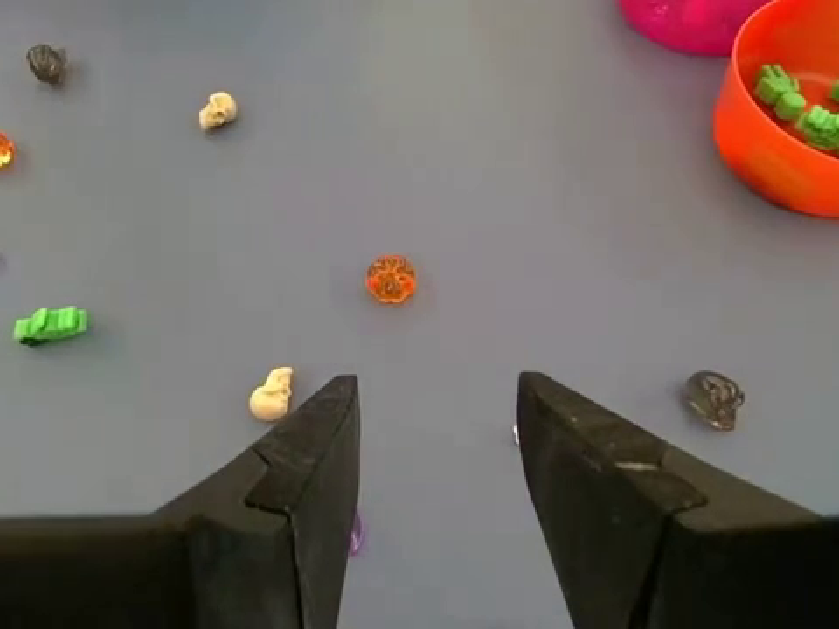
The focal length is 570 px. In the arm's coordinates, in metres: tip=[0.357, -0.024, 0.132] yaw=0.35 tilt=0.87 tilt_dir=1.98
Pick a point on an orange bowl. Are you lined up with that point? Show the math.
Orange bowl: at (822, 105)
Spot straight below the gripper: (433, 521)
Error right in the image ≈ 0.217 m
Error up in the image ≈ 0.206 m
Image right, in the arm's axes = (cos(yaw), sin(yaw)) = (cos(0.35), sin(0.35)) = (0.939, 0.343)
Image up, in the arm's axes = (-sin(yaw), cos(yaw)) = (-0.343, 0.939)
Move = error right × image right + error up × image up = 0.217 × (0.939, 0.343) + 0.206 × (-0.343, 0.939) = (0.133, 0.268) m
Target = tip + move = (0.357, -0.024) + (0.133, 0.268) = (0.490, 0.244) m
Distance to move = √(0.133² + 0.268²) = 0.299 m
Lined up (within 0.02 m)? 0.299 ≥ 0.02, so no
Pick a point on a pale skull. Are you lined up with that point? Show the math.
Pale skull: at (273, 393)
Spot straight below the gripper: (433, 521)
Error right in the image ≈ -0.065 m
Error up in the image ≈ 0.049 m
Image right, in the arm's axes = (cos(yaw), sin(yaw)) = (cos(0.35), sin(0.35)) = (0.939, 0.343)
Image up, in the arm's axes = (-sin(yaw), cos(yaw)) = (-0.343, 0.939)
Move = error right × image right + error up × image up = -0.065 × (0.939, 0.343) + 0.049 × (-0.343, 0.939) = (-0.078, 0.024) m
Target = tip + move = (0.357, -0.024) + (-0.078, 0.024) = (0.279, 0.000) m
Distance to move = √((-0.078)² + 0.024²) = 0.082 m
Lined up (within 0.02 m)? 0.082 ≥ 0.02, so no
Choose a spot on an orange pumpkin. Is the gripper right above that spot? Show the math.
Orange pumpkin: at (392, 278)
Spot straight below the gripper: (433, 521)
Error right in the image ≈ -0.014 m
Error up in the image ≈ 0.106 m
Image right, in the arm's axes = (cos(yaw), sin(yaw)) = (cos(0.35), sin(0.35)) = (0.939, 0.343)
Image up, in the arm's axes = (-sin(yaw), cos(yaw)) = (-0.343, 0.939)
Move = error right × image right + error up × image up = -0.014 × (0.939, 0.343) + 0.106 × (-0.343, 0.939) = (-0.050, 0.095) m
Target = tip + move = (0.357, -0.024) + (-0.050, 0.095) = (0.307, 0.071) m
Distance to move = √((-0.050)² + 0.095²) = 0.107 m
Lined up (within 0.02 m)? 0.107 ≥ 0.02, so no
